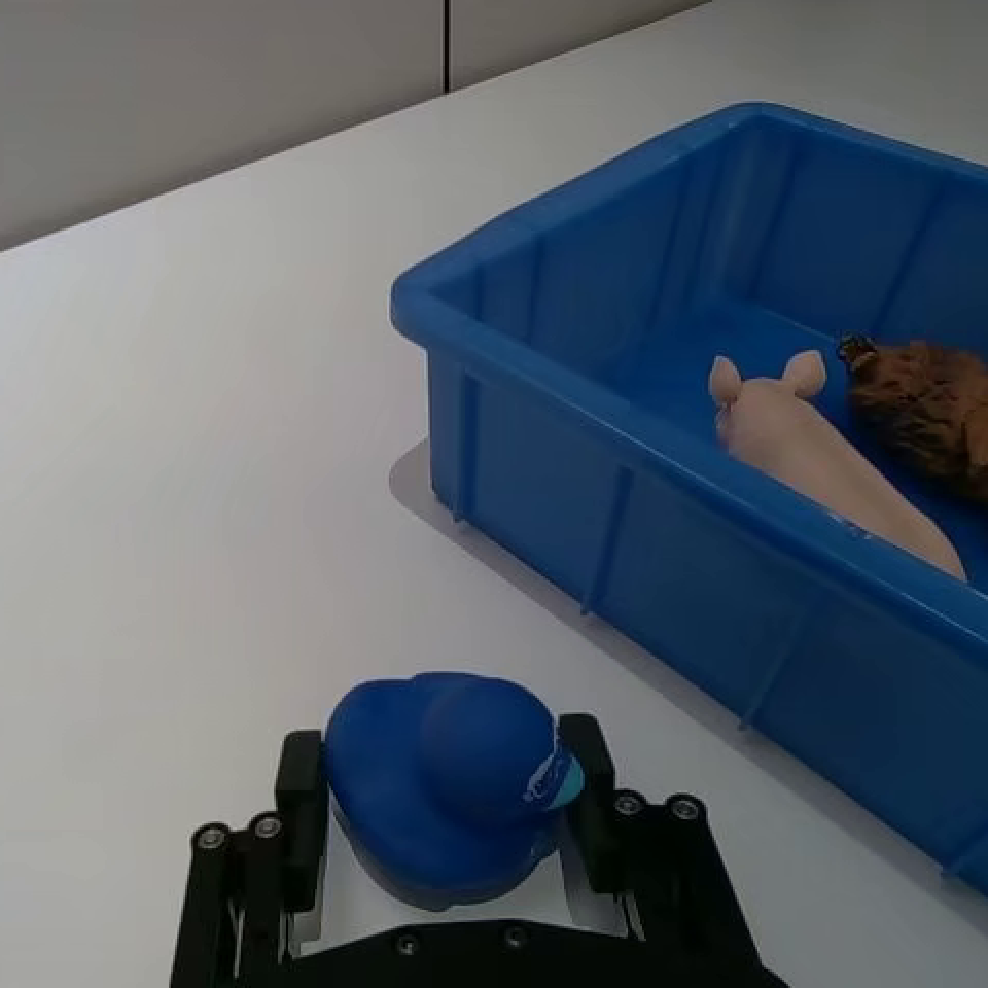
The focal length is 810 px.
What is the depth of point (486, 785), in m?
0.142
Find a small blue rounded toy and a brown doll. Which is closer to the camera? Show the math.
Small blue rounded toy: pixel (451, 772), depth ≈ 14.4 cm
Brown doll: pixel (972, 431), depth ≈ 21.6 cm
Comparison: 14.4 < 21.6
Closer: small blue rounded toy
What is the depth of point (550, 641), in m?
0.210
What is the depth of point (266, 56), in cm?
40.6
